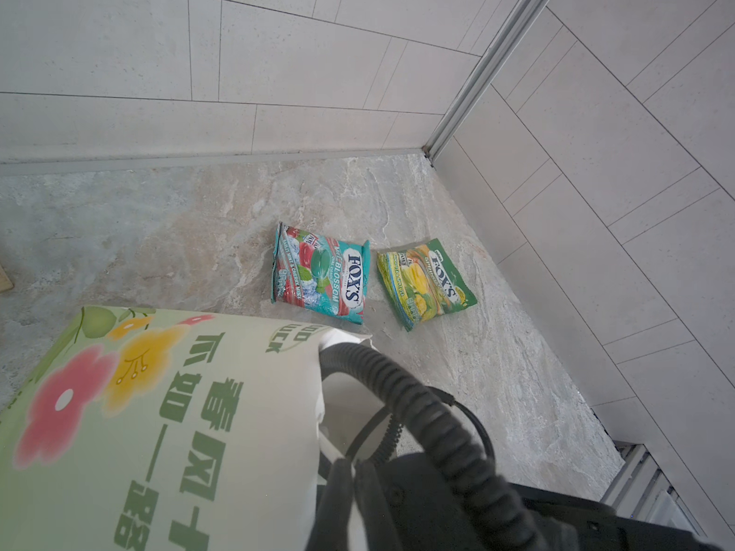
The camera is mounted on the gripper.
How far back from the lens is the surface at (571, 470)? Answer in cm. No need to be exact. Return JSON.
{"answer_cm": 52}
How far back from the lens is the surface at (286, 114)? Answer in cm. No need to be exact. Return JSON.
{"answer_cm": 55}
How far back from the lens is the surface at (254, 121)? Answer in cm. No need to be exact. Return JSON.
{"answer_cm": 53}
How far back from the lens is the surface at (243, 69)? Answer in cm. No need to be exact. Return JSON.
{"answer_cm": 46}
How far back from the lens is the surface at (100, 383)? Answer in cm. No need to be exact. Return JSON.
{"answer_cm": 17}
